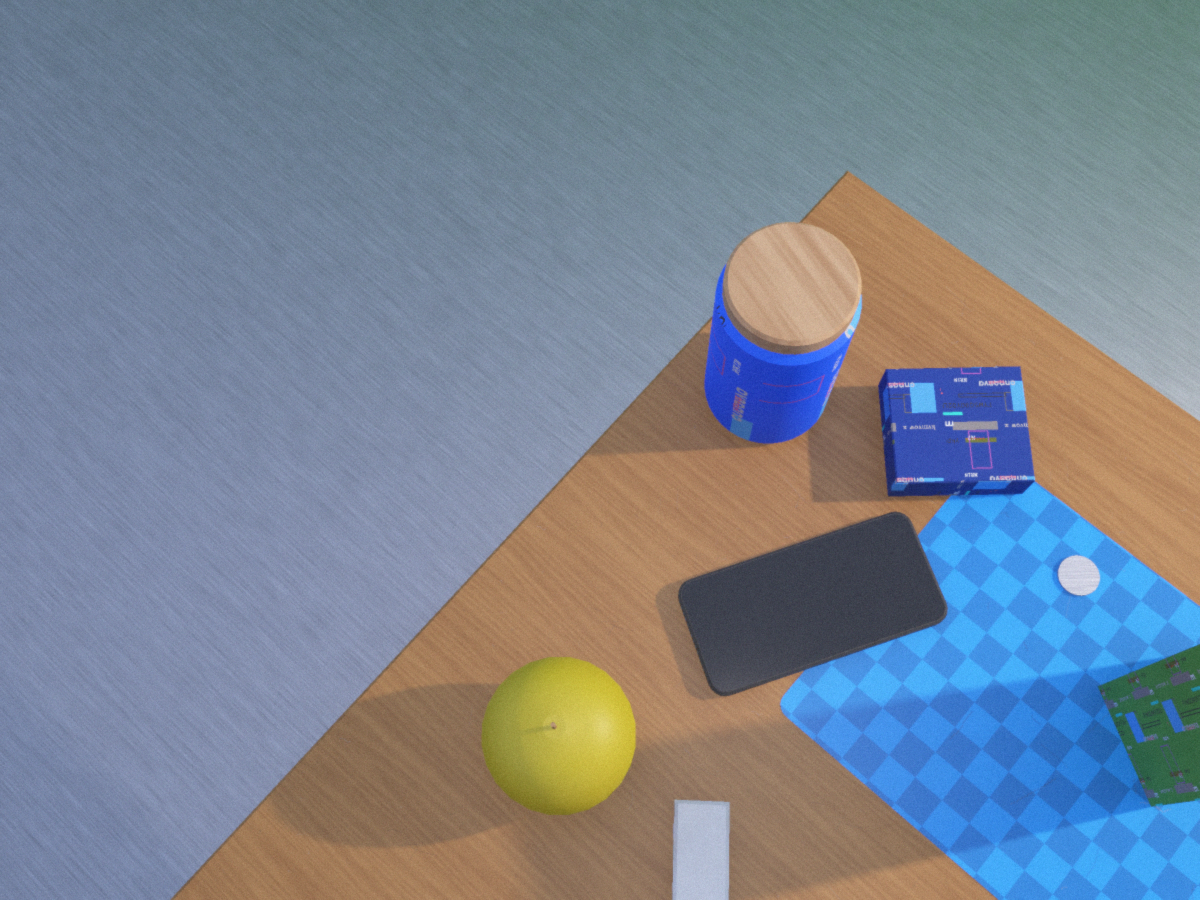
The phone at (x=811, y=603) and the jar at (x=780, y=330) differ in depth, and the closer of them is the jar.
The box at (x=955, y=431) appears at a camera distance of 726 mm.
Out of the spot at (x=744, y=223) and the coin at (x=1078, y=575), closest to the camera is the coin at (x=1078, y=575).
